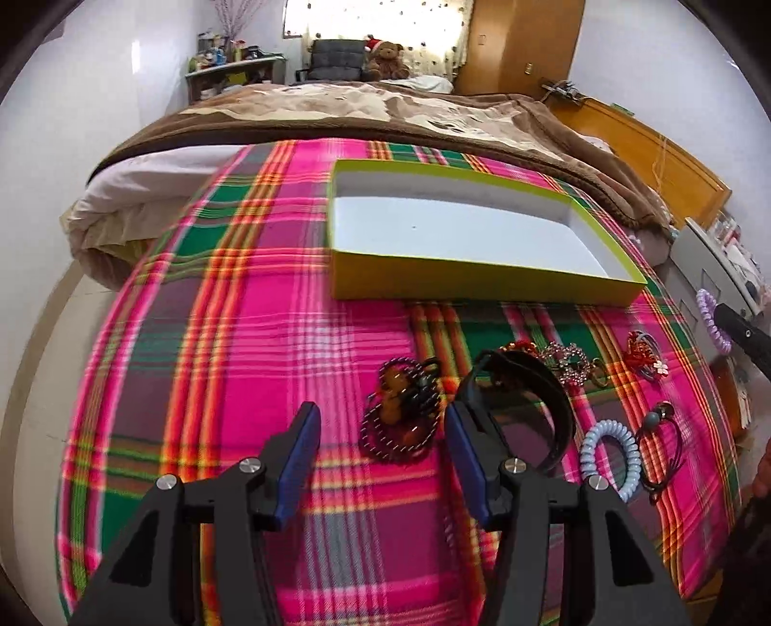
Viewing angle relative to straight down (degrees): 41
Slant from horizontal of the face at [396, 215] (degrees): 1
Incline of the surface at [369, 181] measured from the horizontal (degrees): 72
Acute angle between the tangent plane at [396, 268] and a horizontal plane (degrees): 88
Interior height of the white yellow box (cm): 3.1
